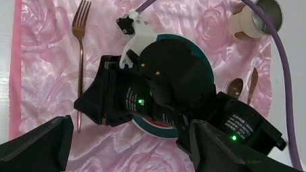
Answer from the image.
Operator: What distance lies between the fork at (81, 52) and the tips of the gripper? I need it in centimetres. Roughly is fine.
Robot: 34 centimetres
